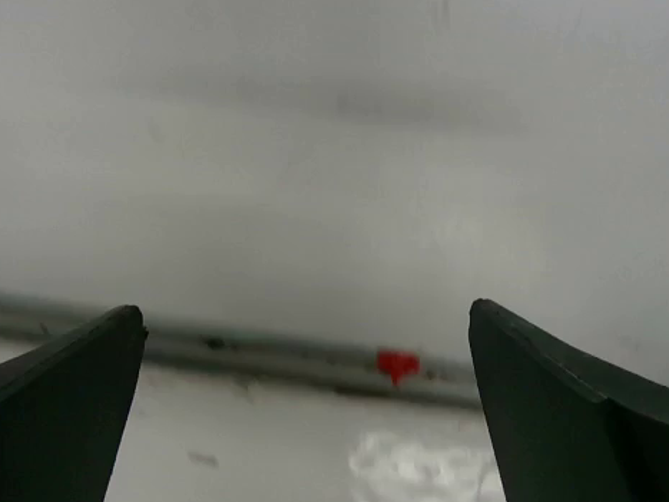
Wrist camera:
Query: How far back is pixel (317, 462) relative to pixel (82, 435), as seen by the camera?
Result: approximately 19.5 centimeters
Query: Pixel (33, 223) or pixel (73, 17): which one is nearer the camera?
Result: pixel (73, 17)
Query: Which is farther from the spot the photo was taken from, pixel (264, 379) or pixel (275, 42)?
Result: pixel (264, 379)
Query: Estimate the distance that separates pixel (317, 462) and pixel (109, 332).
Result: approximately 20.9 centimeters
Query: What's the straight distance from pixel (73, 17) over to pixel (275, 42)?
Result: approximately 8.9 centimeters
